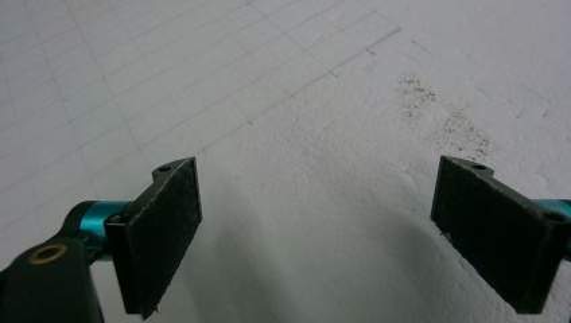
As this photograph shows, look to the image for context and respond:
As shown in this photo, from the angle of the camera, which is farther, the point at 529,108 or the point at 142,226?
the point at 529,108

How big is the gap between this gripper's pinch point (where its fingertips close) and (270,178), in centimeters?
1.7

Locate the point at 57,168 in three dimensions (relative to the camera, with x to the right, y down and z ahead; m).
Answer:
(-0.106, 0.003, 0.135)

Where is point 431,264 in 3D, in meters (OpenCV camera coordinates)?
(0.050, 0.035, 0.098)

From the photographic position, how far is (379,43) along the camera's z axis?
0.15m

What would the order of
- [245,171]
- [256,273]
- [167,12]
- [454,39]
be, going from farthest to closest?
[167,12], [454,39], [245,171], [256,273]

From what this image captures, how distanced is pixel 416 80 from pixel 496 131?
4.0cm

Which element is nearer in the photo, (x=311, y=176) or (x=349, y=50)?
(x=311, y=176)

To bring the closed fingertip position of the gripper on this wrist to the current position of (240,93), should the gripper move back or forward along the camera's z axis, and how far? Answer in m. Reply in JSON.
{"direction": "forward", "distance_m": 0.033}

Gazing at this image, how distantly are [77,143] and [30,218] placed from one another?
3.8 cm

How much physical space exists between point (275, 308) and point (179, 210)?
46 mm

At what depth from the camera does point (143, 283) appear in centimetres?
6.4

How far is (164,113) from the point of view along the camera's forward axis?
0.14 metres

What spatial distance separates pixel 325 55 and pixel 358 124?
0.05 m

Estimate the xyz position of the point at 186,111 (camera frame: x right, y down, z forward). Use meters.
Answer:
(-0.048, -0.025, 0.144)

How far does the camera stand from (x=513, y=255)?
0.214 feet

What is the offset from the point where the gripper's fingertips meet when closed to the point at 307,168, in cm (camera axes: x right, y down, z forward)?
(0.1, -0.5, 0.9)

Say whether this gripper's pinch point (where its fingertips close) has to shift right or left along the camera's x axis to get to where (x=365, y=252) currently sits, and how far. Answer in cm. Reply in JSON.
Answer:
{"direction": "right", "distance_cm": 2.0}

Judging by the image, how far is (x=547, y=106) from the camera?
0.12 m

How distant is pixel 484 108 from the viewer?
12.6 cm

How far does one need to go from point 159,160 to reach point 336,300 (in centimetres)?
9.4

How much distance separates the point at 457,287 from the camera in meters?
0.09

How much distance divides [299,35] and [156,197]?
12.7cm

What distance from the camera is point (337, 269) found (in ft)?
0.33

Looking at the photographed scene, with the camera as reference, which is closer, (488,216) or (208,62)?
(488,216)

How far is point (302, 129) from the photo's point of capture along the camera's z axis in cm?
13.1

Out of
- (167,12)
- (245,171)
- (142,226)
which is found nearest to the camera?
(142,226)
